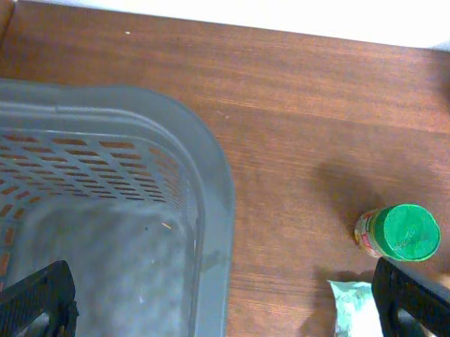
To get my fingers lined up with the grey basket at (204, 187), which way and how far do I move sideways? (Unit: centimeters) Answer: Close to 1.1 centimeters to the left.
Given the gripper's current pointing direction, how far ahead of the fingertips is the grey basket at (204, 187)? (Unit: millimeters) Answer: Close to 75 millimeters.
